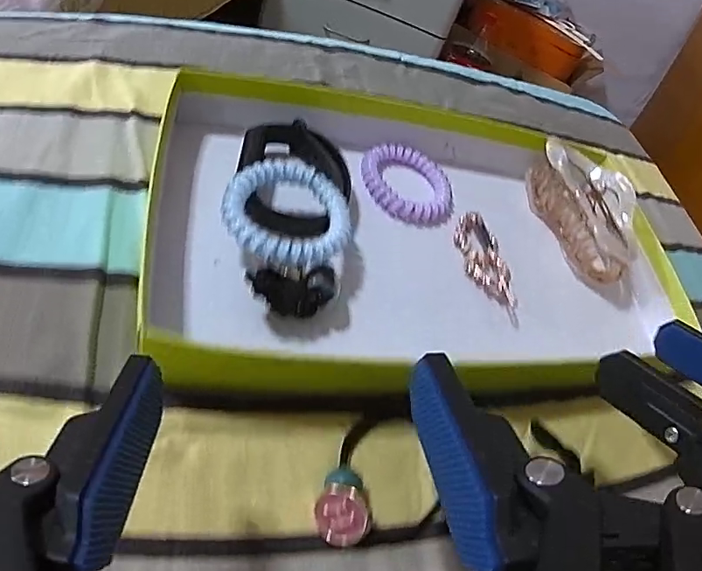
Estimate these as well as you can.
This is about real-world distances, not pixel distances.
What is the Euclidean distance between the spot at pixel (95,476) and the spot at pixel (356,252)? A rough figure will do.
~18 centimeters
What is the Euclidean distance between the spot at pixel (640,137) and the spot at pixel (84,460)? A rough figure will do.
~157 centimeters
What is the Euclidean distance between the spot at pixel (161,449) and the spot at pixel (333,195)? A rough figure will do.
~12 centimeters
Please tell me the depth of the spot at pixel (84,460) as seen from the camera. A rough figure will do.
It's 8 centimeters away.
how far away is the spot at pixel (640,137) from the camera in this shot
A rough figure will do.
It's about 132 centimeters away.
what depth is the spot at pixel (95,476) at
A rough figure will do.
The spot at pixel (95,476) sits about 8 centimeters away.
